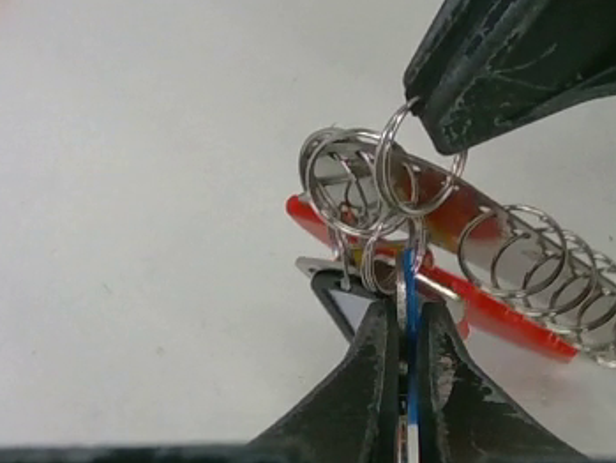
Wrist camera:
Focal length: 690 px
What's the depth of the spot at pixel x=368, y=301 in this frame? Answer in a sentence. The camera is separated from the spot at pixel x=368, y=301 by 14.1 centimeters.
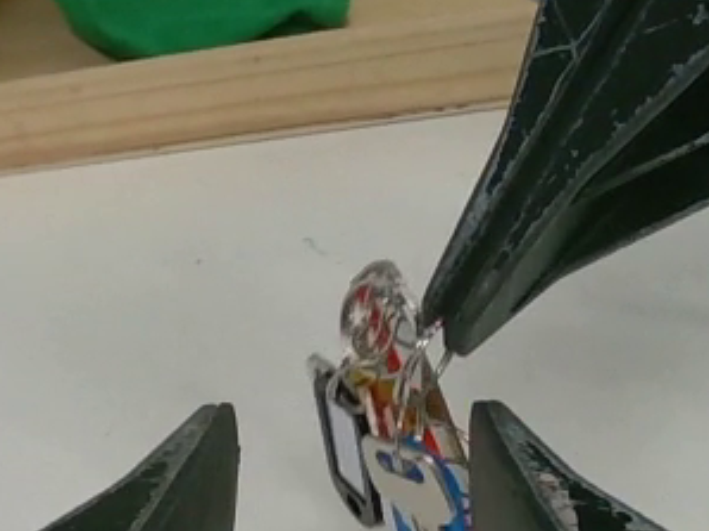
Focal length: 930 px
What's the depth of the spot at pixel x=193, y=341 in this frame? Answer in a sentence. The camera is separated from the spot at pixel x=193, y=341 by 41.8 centimeters.
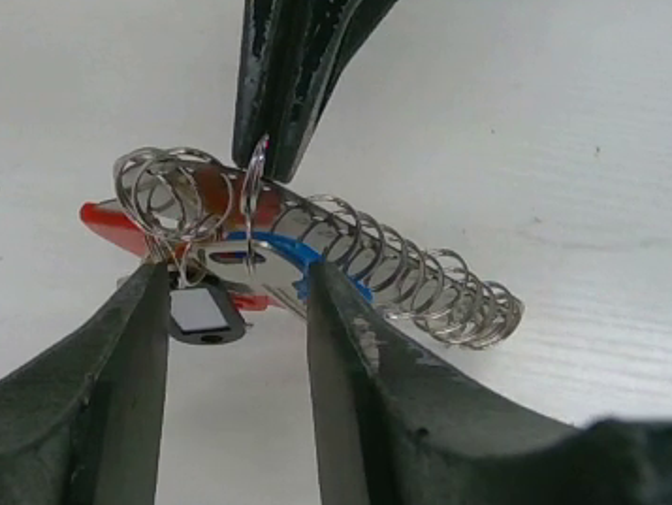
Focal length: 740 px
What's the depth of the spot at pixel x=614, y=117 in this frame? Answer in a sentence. The camera is separated from the spot at pixel x=614, y=117 by 31.3 centimeters.
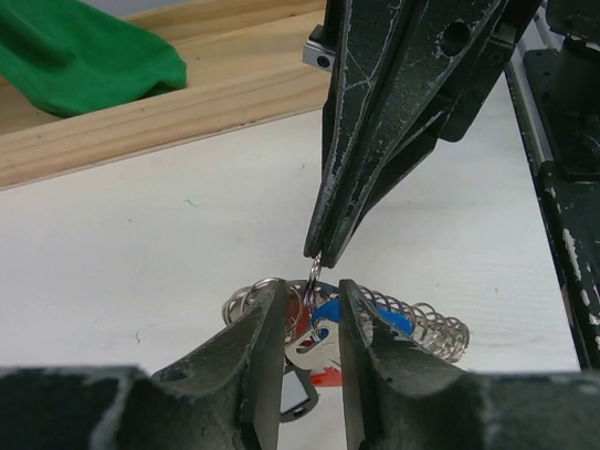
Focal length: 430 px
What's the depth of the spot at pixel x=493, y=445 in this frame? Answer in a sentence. The camera is separated from the spot at pixel x=493, y=445 by 2.9 centimeters.
